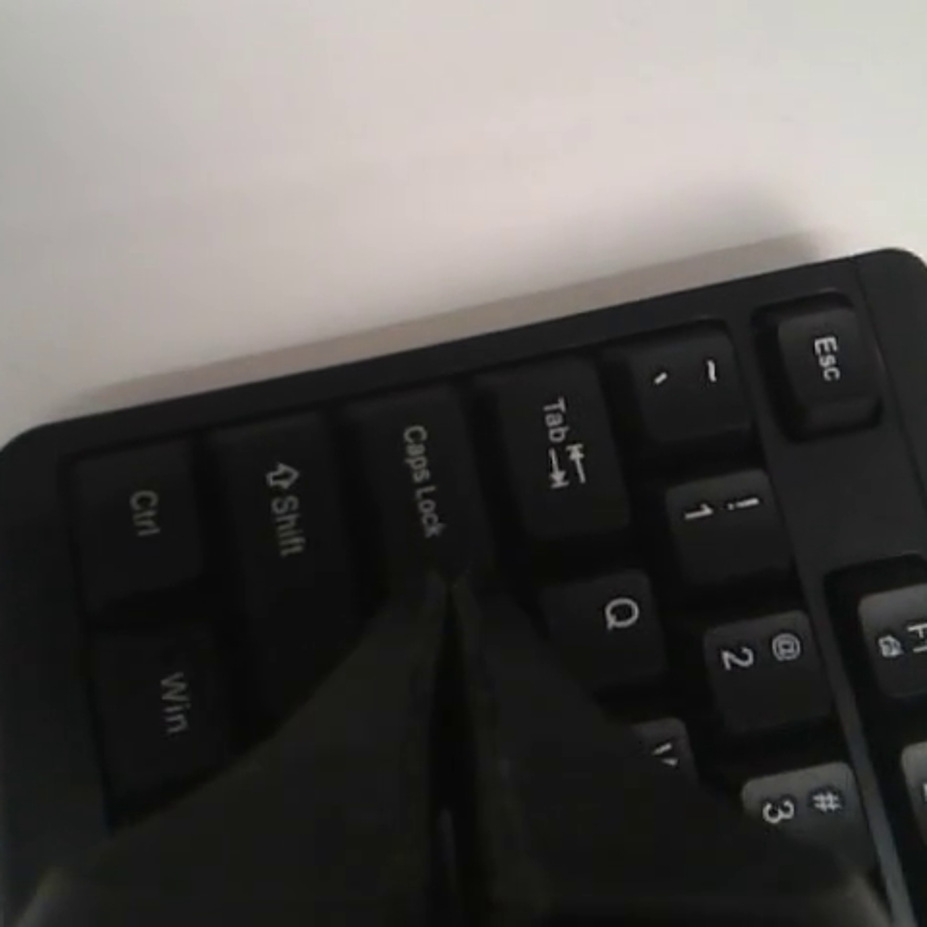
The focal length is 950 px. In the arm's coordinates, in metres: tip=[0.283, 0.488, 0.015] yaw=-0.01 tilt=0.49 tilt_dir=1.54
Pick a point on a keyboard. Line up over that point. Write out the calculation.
Keyboard: at (729, 487)
Spot straight below the gripper: (443, 674)
Offset right in the picture ≈ 0.036 m
Offset up in the picture ≈ 0.026 m
Picture right, in the arm's axes = (cos(yaw), sin(yaw)) = (cos(-0.01), sin(-0.01)) = (1.000, -0.010)
Picture up, in the arm's axes = (-sin(yaw), cos(yaw)) = (0.010, 1.000)
Move = offset right · picture right + offset up · picture up = 0.036 · (1.000, -0.010) + 0.026 · (0.010, 1.000) = (0.036, 0.026) m
Goal = tip + move = (0.283, 0.488) + (0.036, 0.026) = (0.319, 0.514) m
Distance to move = √(0.036² + 0.026²) = 0.044 m
Lined up before moving (within 0.02 m)? 0.044 ≥ 0.02, so no
